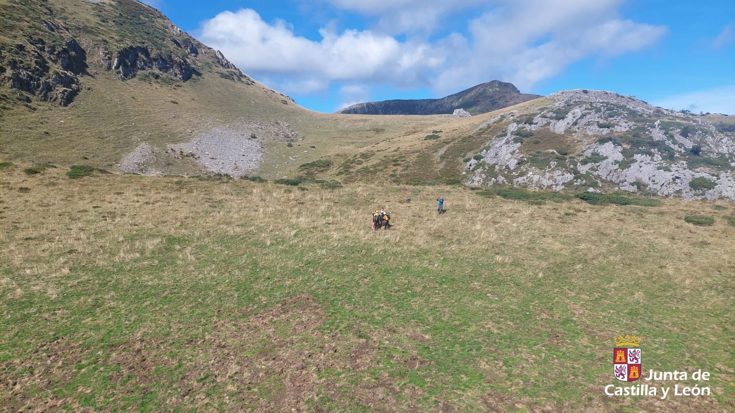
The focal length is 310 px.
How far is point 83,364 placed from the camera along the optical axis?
9.63m

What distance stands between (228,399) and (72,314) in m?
7.84

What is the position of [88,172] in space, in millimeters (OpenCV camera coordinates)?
(-30052, -3692, 33906)

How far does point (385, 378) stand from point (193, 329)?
23.9ft

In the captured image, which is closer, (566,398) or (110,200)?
(566,398)

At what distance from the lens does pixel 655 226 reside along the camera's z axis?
26.1m

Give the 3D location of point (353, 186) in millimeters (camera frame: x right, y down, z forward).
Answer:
(-1728, -2506, 40000)

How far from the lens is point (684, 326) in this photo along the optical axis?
1300 cm

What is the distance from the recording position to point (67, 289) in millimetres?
13312

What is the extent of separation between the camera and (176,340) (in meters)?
11.0

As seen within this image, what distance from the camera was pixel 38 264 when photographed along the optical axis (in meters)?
15.0

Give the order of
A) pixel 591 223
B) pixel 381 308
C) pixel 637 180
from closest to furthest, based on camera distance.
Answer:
pixel 381 308
pixel 591 223
pixel 637 180

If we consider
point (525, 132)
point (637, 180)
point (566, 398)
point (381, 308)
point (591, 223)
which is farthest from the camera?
point (525, 132)

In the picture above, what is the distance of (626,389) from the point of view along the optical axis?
970 cm

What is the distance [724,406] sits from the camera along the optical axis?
8953 millimetres

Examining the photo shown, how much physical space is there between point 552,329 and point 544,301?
242 centimetres

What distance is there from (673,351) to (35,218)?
111 ft

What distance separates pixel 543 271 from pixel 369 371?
42.2 ft

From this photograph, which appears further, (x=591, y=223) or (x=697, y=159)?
(x=697, y=159)

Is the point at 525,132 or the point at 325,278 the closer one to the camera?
the point at 325,278

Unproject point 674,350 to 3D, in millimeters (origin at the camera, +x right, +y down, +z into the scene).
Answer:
(11129, 5235, 11398)

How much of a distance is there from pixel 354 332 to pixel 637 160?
196 feet

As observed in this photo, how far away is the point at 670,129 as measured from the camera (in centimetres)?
6019
